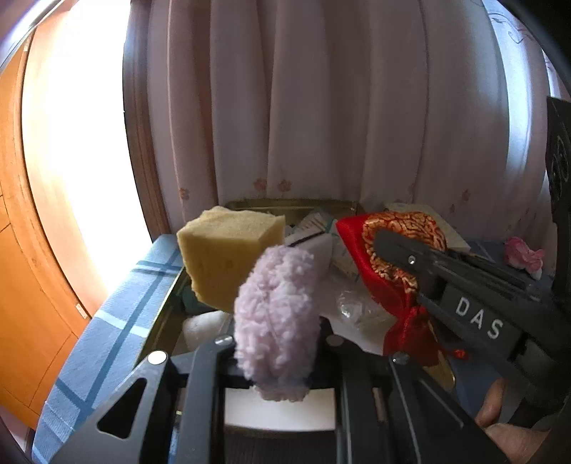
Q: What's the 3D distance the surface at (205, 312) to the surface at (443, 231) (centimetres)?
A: 28.2 centimetres
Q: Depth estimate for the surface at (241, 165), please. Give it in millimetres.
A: 264 millimetres
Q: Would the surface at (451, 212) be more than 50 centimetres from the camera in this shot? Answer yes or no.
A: no
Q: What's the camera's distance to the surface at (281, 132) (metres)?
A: 0.231 metres
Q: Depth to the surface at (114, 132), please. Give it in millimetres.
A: 295 millimetres
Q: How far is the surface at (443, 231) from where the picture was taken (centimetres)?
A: 21.8 centimetres
